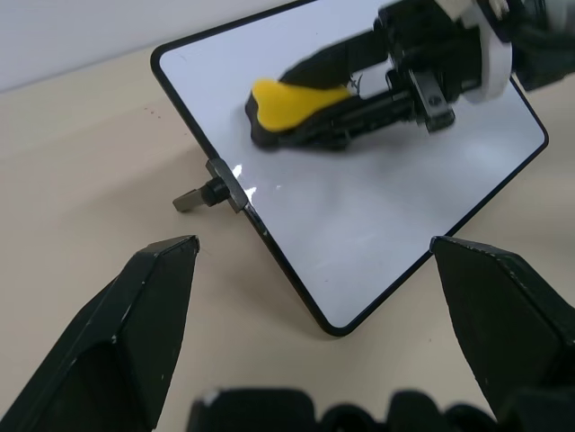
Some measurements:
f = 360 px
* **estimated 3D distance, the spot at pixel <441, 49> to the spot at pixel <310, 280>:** 140 mm.
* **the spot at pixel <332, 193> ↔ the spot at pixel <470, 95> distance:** 94 mm.
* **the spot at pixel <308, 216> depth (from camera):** 214 mm.
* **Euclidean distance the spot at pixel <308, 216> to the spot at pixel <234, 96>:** 85 mm.
